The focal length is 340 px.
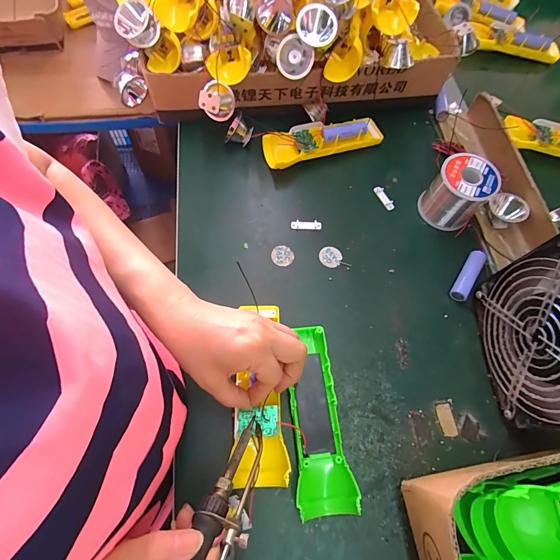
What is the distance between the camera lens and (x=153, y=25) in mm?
408

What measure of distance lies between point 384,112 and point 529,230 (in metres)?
0.25

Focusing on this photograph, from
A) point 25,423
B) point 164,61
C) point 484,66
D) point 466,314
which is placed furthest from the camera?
point 484,66

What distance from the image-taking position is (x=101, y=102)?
2.412 ft

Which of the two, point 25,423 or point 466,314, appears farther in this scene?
point 466,314

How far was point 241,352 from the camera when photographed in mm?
248

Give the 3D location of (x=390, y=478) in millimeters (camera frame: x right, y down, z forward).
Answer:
(101, 181, 306)

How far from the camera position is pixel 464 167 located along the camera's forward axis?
38.6 cm

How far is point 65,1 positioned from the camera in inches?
32.96

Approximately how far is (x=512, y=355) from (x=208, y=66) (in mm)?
447

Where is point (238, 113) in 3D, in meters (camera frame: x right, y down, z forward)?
(-0.057, -0.226, 0.456)

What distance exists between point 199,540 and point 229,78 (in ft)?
1.48

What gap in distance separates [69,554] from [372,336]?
293 mm

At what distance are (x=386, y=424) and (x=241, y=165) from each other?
35.8cm

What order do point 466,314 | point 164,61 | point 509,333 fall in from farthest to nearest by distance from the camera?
point 164,61 > point 466,314 > point 509,333

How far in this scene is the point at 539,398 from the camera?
284 mm

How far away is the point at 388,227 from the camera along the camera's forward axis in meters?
0.42

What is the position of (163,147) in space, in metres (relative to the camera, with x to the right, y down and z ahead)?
(-0.404, -0.459, 1.165)

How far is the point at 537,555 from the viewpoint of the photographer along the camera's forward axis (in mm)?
223

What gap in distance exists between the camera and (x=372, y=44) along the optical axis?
484mm

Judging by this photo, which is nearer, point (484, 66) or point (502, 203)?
point (502, 203)

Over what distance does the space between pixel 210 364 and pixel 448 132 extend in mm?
471

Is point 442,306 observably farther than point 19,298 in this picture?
Yes
